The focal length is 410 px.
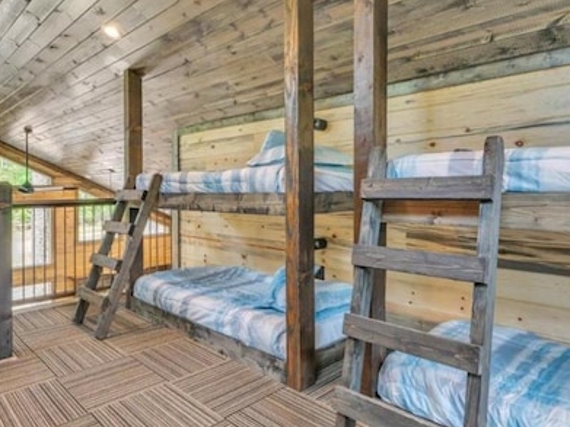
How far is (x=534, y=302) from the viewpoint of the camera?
8.06 ft

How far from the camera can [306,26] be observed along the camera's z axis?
2.01 m

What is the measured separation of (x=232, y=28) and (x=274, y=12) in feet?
1.11

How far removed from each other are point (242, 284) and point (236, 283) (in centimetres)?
6

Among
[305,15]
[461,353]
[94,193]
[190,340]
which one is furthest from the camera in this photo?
[94,193]

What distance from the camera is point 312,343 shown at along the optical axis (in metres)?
2.08

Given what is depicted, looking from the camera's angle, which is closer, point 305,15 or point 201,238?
point 305,15

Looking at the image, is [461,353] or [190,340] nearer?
[461,353]

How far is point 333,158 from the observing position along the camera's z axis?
2461 mm

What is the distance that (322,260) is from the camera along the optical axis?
130 inches

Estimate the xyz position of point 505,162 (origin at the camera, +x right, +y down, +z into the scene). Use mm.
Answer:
(692, -166, 1469)

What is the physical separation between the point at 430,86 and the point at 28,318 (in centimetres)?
317

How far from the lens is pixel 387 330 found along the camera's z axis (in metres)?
1.45

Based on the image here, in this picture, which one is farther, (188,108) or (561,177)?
(188,108)

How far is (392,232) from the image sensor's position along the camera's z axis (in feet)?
9.52

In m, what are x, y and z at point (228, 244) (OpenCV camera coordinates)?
(-0.58, 0.30, 4.00)

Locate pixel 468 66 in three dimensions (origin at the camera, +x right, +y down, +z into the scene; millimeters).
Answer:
(1007, -834, 2531)

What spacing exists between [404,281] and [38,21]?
309 centimetres

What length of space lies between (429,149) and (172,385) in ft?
6.68

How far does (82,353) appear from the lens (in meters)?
2.24

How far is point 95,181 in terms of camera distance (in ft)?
22.6

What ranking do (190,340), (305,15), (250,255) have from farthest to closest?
(250,255) > (190,340) > (305,15)

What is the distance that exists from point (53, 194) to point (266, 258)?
543cm
